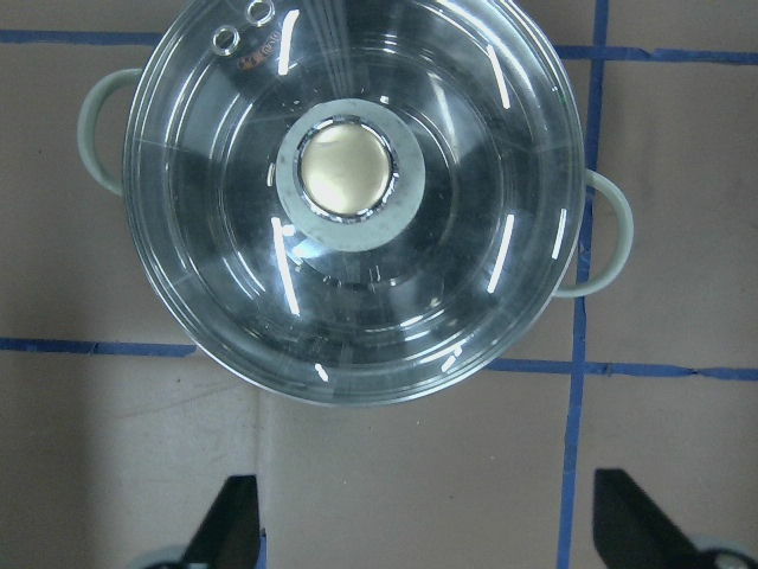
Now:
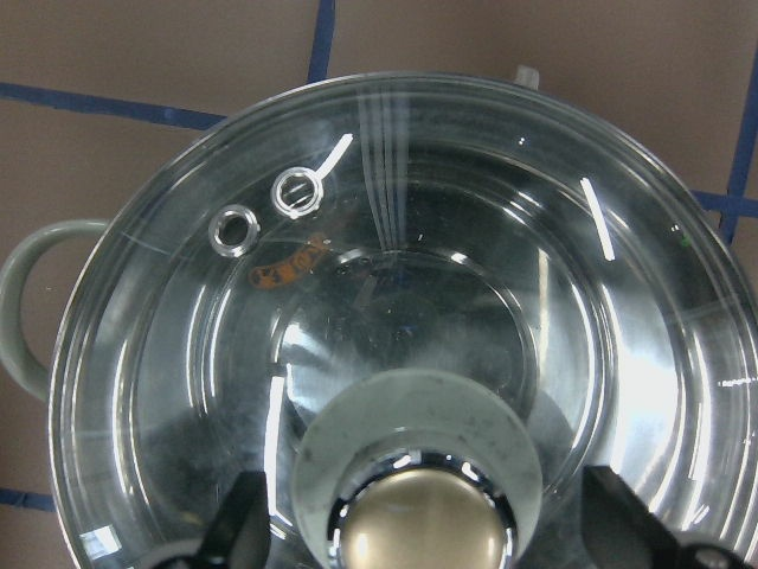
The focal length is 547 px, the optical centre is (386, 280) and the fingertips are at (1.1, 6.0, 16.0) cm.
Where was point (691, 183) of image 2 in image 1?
[562, 39]
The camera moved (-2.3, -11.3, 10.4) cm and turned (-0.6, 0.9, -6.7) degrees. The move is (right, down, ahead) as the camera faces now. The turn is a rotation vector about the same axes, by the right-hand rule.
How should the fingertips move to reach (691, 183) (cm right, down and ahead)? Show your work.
Match in image 1: (562, 39)
Lens distortion: small
Without the rotation = (562, 39) rotated by (0.6, -0.9, 6.7) degrees = (581, 55)
Disparity in y = 55 − 183 = -128 px
Pixels from centre = 55 − 280 = -225 px
Depth = (focal length × move down − pixels from centre × move ahead) ÷ disparity = (547 × (-11.3) − (-225) × 10.4) ÷ (-128) = (-6181.1 − (-2340)) ÷ (-128) = -3841.1 ÷ (-128) = 30.0 cm
Right of the camera = (x − centre x) × depth ÷ focal length = (691 − 386) × 30.0 ÷ 547 = 16.7 cm
Down from the camera = (y − centre y) × depth ÷ focal length = (183 − 280) × 30.0 ÷ 547 = -5.3 cm
From the fingertips = (right, down, depth) − fingertips = (16.7, -5.3, 30.0) − (1.1, 6.0, 16.0) = (15.6, -11.3, 14.0) cm
Between the fingers? no
